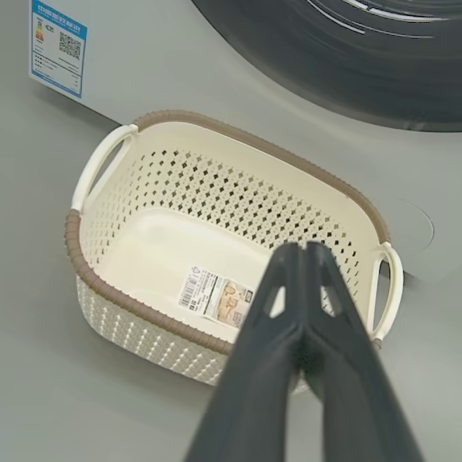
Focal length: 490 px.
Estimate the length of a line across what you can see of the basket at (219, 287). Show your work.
Physical span ≈ 24.6 cm
Opposite edges: (180, 374), (282, 150)
Span in pixels = √((282 - 180)² + (374 - 150)²) = 246 px
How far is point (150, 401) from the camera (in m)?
0.465
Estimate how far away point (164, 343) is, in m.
0.409
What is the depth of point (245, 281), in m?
0.576
